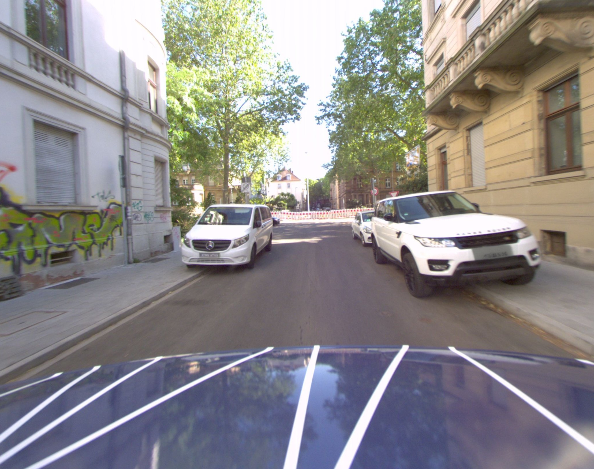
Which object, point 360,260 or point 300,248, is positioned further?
point 300,248

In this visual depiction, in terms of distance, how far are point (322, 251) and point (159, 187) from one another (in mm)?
6954

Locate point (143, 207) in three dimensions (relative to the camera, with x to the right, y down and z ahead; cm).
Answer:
(-521, -94, 943)

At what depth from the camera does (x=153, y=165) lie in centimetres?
1017

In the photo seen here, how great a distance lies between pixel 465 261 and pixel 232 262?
527 cm

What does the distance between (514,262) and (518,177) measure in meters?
4.18

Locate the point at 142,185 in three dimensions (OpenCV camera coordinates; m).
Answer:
(-5.23, -1.69, 9.35)

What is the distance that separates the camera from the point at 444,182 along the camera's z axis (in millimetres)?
11404

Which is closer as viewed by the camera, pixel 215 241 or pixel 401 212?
pixel 401 212

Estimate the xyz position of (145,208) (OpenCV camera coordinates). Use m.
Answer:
(-5.16, -0.92, 9.50)

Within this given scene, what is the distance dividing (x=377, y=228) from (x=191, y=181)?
5735 centimetres

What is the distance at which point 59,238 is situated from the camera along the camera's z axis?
6.56 meters

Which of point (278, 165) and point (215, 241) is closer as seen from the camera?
point (215, 241)

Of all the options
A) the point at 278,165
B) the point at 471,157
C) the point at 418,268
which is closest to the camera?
the point at 418,268

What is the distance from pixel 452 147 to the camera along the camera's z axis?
30.4 ft

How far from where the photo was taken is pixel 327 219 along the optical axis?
33550 millimetres

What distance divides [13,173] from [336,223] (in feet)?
78.9

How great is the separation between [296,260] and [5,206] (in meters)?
6.79

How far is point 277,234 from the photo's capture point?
733 inches

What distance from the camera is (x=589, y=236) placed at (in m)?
4.46

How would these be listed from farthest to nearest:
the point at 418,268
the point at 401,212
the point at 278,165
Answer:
the point at 278,165, the point at 401,212, the point at 418,268

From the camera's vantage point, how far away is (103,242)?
7.83m

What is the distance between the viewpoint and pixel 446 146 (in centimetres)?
1031
